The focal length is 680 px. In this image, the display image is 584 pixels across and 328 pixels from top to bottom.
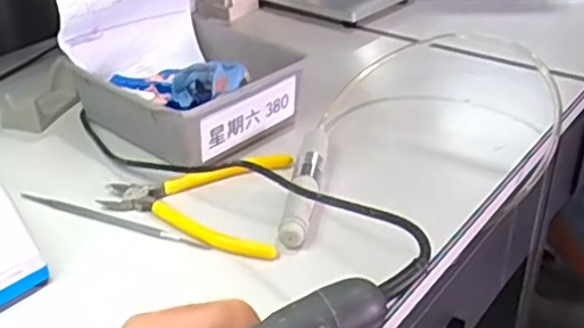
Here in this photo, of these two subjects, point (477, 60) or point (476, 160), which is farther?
point (477, 60)

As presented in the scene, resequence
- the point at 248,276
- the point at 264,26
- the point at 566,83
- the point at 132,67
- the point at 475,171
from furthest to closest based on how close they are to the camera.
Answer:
the point at 264,26 → the point at 566,83 → the point at 132,67 → the point at 475,171 → the point at 248,276

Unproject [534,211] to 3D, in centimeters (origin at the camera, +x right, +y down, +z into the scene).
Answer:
(28.0, 5.5, 78.0)

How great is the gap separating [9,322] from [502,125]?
1.430 feet

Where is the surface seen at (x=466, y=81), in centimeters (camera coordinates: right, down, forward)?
(20.6, -9.8, 80.0)

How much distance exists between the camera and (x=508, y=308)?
0.880m

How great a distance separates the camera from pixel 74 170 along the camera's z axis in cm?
57.1

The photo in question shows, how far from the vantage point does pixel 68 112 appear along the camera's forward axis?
25.49 inches

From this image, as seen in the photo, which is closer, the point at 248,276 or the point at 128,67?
the point at 248,276

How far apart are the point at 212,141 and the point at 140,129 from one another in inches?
2.57

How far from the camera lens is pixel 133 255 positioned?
18.30 inches

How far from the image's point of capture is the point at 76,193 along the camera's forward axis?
20.97 inches

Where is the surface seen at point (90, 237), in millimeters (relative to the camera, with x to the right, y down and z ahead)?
(-144, 52, 484)

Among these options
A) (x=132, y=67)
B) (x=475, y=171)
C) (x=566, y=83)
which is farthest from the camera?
(x=566, y=83)

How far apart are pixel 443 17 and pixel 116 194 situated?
62.3cm

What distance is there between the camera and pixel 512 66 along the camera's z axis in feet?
2.391

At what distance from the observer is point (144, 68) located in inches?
25.63

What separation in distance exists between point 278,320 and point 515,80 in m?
0.542

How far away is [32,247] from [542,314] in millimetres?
1504

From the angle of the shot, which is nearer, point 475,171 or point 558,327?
point 475,171

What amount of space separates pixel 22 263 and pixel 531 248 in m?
0.603

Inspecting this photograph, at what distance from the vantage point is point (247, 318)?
0.297 metres

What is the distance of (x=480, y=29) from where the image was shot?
945 mm
